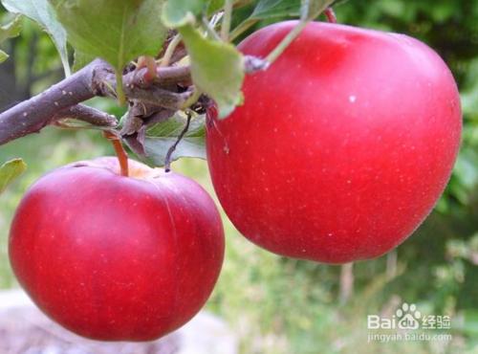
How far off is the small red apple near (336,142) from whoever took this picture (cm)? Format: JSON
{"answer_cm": 34.2}

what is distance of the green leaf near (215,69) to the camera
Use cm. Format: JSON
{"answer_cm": 30.8}

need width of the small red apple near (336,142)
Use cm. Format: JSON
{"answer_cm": 7.7}

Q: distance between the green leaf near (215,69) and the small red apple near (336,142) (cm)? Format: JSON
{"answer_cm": 5.2}

